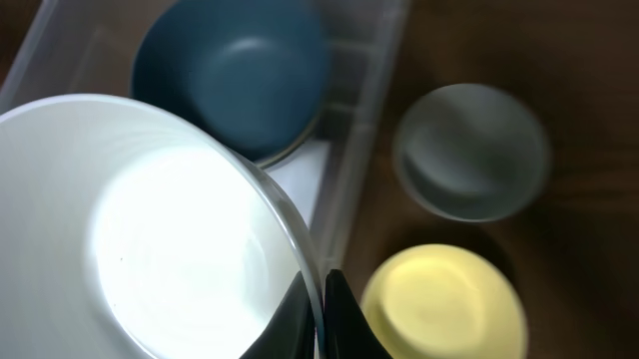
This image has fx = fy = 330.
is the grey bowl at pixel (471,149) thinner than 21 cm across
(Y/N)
Y
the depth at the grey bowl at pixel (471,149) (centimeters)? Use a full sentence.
The camera is separated from the grey bowl at pixel (471,149) by 31.3 cm.
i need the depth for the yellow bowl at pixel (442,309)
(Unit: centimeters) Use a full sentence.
Looking through the camera, the yellow bowl at pixel (442,309) is about 28.7 cm away.
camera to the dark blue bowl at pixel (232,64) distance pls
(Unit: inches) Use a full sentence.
The camera sees the dark blue bowl at pixel (232,64) at a depth of 12.8 in.
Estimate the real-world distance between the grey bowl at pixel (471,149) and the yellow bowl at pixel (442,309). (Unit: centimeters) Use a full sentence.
The grey bowl at pixel (471,149) and the yellow bowl at pixel (442,309) are 15.3 cm apart.
